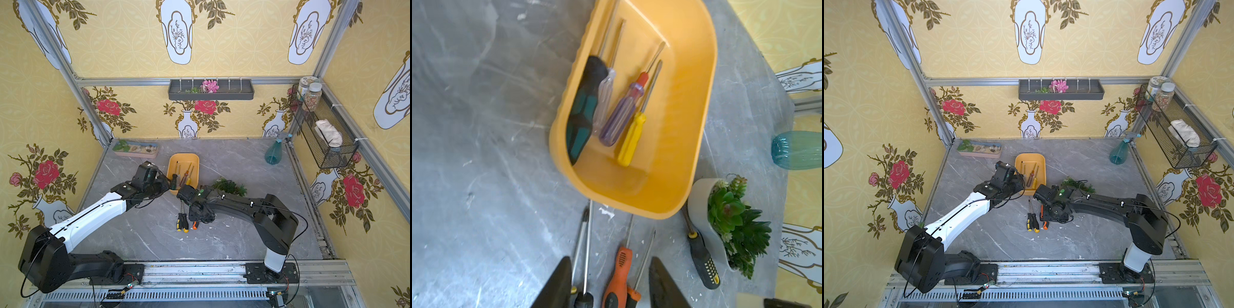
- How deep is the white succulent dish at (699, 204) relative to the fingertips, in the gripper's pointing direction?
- roughly 17.7 centimetres
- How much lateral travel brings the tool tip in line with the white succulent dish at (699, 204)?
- right by 14.0 centimetres
